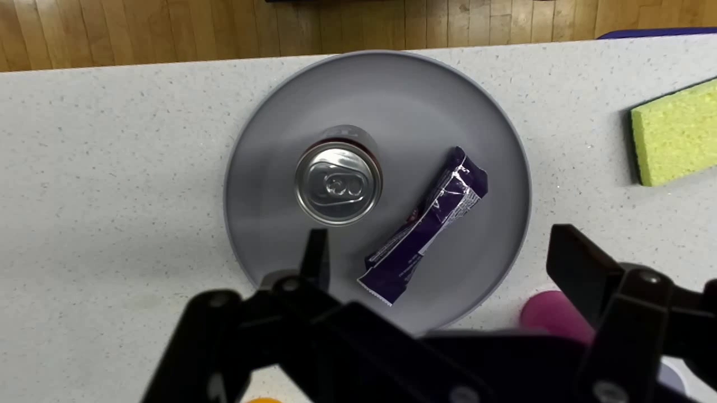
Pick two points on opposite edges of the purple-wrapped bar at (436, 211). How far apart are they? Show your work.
True size ≈ 14.3 cm
Edge pixels: (372, 293), (474, 164)
Size in the image = √((474 − 372)² + (293 − 164)²) = 164 px
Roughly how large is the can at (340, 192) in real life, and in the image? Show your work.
True size ≈ 5.7 cm
Edge pixels: (324, 136), (350, 223)
Size in the image = √((350 − 324)² + (223 − 136)²) = 91 px
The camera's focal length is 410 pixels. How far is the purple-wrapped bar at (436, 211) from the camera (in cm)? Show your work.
Distance from the camera = focal length × true size ÷ size in the image = 410 × 14.3 ÷ 164 = 35.8 cm
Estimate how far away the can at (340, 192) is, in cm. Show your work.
Distance from the camera = focal length × true size ÷ size in the image = 410 × 5.7 ÷ 91 = 25.7 cm
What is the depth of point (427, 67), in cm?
32.5
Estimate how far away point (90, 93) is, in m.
0.338
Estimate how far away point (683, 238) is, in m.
0.382
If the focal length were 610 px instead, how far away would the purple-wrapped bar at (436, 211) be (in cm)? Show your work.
Distance from the camera = focal length × true size ÷ size in the image = 610 × 14.3 ÷ 164 = 53.2 cm
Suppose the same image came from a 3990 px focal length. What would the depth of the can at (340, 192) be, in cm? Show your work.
Distance from the camera = focal length × true size ÷ size in the image = 3990 × 5.7 ÷ 91 = 249.9 cm
